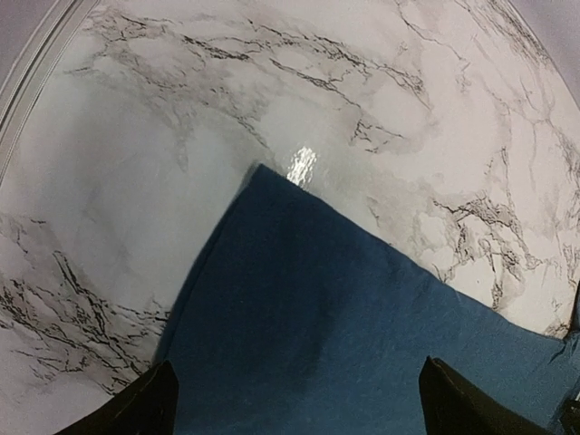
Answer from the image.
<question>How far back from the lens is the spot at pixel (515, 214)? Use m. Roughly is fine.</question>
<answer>about 0.19 m</answer>
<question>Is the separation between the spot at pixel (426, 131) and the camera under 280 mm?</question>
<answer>yes</answer>
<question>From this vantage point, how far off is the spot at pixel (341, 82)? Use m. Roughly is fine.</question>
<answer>about 0.13 m</answer>
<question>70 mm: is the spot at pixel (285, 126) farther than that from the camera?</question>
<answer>yes</answer>
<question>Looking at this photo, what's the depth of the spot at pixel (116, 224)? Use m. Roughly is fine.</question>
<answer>about 0.11 m</answer>
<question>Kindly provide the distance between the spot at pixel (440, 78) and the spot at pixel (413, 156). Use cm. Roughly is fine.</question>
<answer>about 6 cm</answer>
